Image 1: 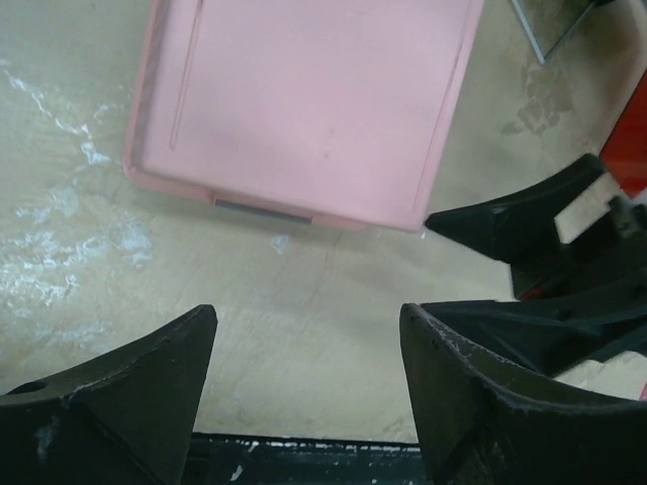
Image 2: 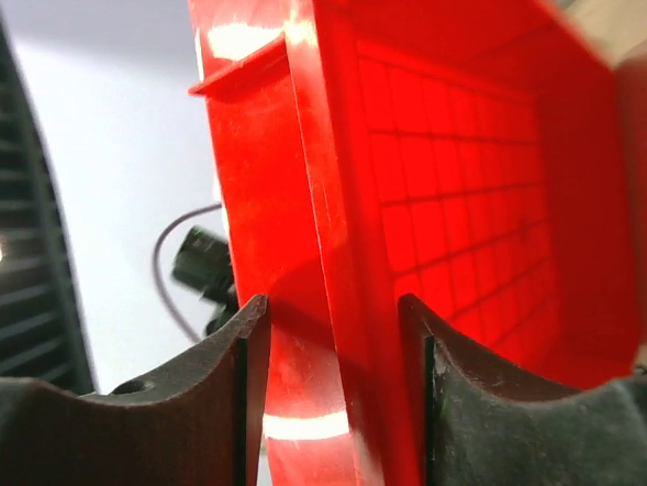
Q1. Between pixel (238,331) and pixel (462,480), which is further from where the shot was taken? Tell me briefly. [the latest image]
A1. pixel (238,331)

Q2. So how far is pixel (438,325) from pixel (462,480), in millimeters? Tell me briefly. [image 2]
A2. ~39 millimetres

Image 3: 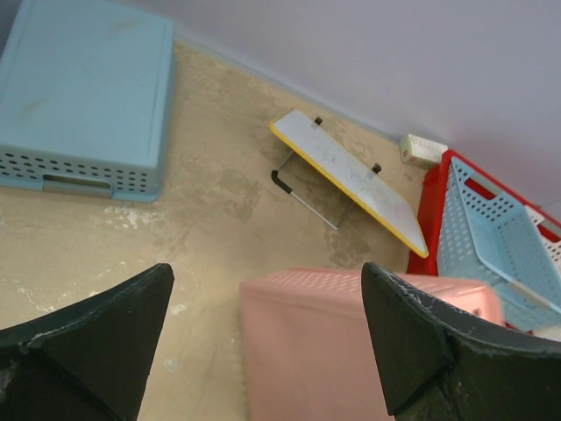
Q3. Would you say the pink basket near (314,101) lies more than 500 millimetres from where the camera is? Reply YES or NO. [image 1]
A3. NO

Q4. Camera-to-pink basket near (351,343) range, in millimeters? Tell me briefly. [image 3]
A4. Around 278 millimetres.

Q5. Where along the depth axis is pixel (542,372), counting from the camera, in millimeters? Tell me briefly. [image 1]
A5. Pixel (542,372) sits about 221 millimetres away.

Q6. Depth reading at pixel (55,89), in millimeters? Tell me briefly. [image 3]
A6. About 418 millimetres.

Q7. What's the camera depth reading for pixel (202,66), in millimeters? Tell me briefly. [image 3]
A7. Depth: 626 millimetres.

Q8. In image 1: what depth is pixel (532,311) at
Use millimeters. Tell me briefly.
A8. 209 millimetres, roughly.

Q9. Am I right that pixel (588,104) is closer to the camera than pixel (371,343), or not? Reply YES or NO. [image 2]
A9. NO

